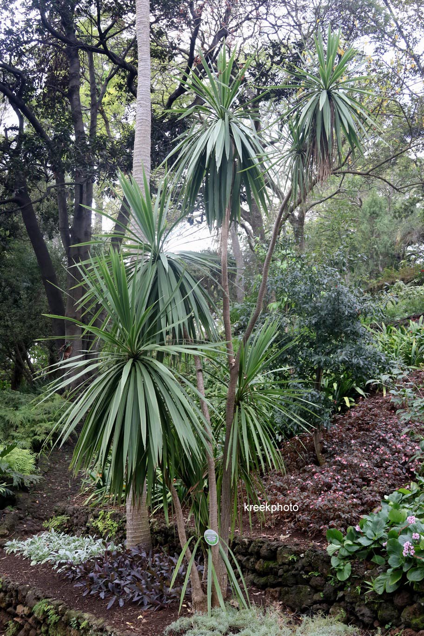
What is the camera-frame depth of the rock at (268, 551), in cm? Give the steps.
Opposite edges: (268, 541), (268, 560)
True span parallel to the image plane ≈ 15.4 cm
Span in pixels = 560 - 541 = 19 px
Focal length ≈ 510 px
Depth = focal length × true span / span in pixels = 510 × 15.4 / 19 = 413.4 cm
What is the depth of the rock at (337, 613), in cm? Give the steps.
Opposite edges: (328, 614), (346, 614)
True span parallel to the image plane ≈ 11.9 cm
Span in pixels = 346 - 328 = 18 px
Depth = focal length × true span / span in pixels = 510 × 11.9 / 18 = 337.2 cm
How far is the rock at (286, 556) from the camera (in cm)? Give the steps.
Opposite edges: (276, 557), (297, 557)
True span parallel to the image plane ≈ 16.3 cm
Span in pixels = 297 - 276 = 21 px
Depth = focal length × true span / span in pixels = 510 × 16.3 / 21 = 395.9 cm
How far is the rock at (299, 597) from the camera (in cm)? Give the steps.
Opposite edges: (279, 597), (313, 597)
True span parallel to the image plane ≈ 24.6 cm
Span in pixels = 313 - 279 = 34 px
Depth = focal length × true span / span in pixels = 510 × 24.6 / 34 = 369.0 cm
